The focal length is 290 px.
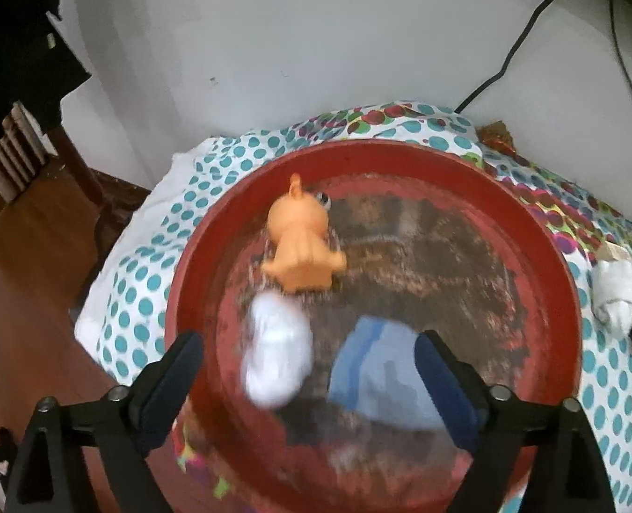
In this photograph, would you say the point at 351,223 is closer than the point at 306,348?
No

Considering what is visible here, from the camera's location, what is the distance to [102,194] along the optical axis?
737 millimetres

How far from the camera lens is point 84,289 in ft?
1.263

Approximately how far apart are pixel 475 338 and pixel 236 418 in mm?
185

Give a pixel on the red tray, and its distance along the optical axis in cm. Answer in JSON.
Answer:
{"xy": [543, 235], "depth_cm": 20.5}

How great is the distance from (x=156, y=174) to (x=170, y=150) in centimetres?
19.9

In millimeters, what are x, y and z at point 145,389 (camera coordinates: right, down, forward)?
(-49, 39, 66)

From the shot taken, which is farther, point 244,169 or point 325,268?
point 244,169

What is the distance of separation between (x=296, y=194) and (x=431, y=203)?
0.145m

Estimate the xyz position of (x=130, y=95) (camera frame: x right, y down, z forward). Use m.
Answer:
(-0.507, -0.443, 0.580)

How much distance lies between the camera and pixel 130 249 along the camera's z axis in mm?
405

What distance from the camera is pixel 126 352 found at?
1.004 feet

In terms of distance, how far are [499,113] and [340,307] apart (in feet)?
1.132

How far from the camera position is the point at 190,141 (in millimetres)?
649

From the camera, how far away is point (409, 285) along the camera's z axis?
222 mm

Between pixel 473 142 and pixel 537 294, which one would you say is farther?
pixel 473 142

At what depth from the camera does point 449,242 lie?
244mm

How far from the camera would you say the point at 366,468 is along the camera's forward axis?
149 millimetres
